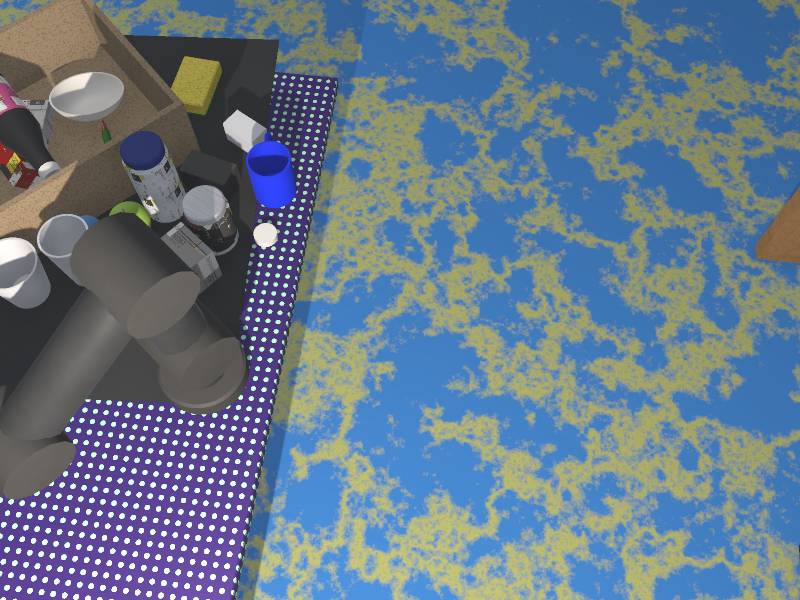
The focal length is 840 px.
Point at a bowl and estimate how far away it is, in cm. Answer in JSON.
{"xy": [87, 96], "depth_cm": 137.1}
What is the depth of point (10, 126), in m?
1.196
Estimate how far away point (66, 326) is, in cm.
88.7
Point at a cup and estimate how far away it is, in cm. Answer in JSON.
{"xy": [17, 270], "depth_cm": 121.7}
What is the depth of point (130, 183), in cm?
127.3
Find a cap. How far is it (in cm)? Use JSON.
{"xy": [265, 235], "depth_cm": 125.2}
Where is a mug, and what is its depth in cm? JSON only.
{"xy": [270, 164], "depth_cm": 128.8}
